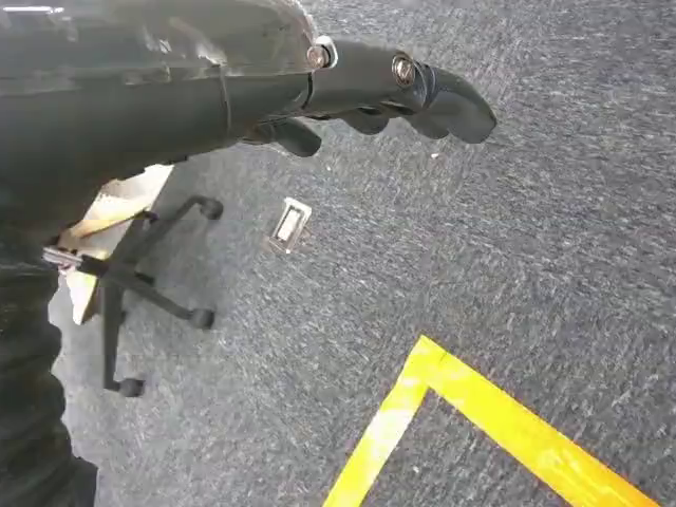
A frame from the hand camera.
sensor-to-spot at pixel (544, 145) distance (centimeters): 66.1
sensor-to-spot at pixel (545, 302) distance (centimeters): 58.3
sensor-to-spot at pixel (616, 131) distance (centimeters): 59.2
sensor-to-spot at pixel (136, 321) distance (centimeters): 143.6
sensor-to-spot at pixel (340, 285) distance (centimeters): 86.6
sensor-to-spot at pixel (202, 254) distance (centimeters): 128.6
